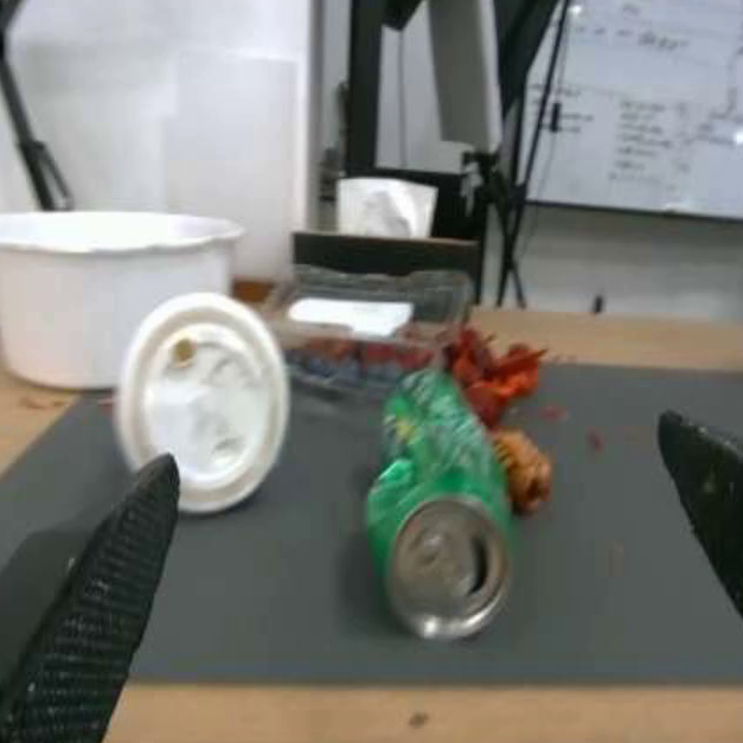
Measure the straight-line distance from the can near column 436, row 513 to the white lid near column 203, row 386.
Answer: approx 14.0 centimeters
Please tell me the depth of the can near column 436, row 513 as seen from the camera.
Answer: Looks like 23.9 centimeters.
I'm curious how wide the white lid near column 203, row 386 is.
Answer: It's about 9.0 centimeters across.
